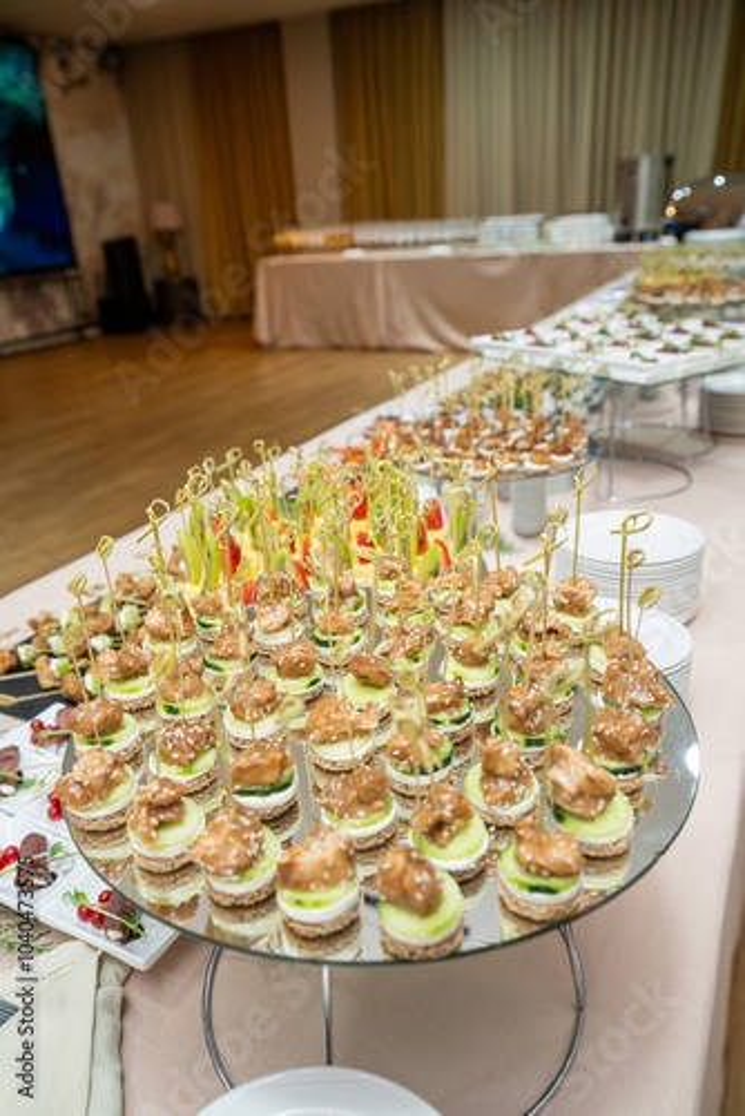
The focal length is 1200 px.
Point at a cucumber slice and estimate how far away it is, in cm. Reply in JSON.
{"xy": [531, 878], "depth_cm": 61.6}
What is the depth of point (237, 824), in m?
0.645
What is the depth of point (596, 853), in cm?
64.7
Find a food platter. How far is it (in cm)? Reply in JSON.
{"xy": [485, 898], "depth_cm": 63.4}
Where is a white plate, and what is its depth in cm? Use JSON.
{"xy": [99, 938], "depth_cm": 73.4}
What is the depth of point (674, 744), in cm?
72.5
